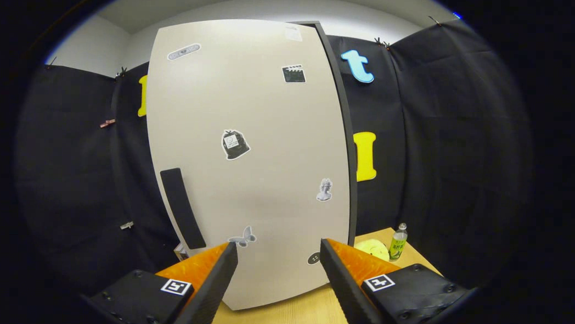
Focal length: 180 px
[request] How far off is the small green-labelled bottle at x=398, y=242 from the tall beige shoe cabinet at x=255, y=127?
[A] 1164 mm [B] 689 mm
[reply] [B]
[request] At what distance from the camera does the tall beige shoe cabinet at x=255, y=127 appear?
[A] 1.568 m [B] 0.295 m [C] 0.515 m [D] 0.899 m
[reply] [B]
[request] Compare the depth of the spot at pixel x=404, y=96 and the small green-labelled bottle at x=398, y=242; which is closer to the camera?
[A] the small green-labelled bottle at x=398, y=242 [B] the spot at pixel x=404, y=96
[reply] [A]
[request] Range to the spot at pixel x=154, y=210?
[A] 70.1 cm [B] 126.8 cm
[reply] [A]
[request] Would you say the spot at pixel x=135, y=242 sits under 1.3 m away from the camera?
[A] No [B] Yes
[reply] [B]
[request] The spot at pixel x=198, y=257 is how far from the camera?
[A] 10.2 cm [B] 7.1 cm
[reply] [A]
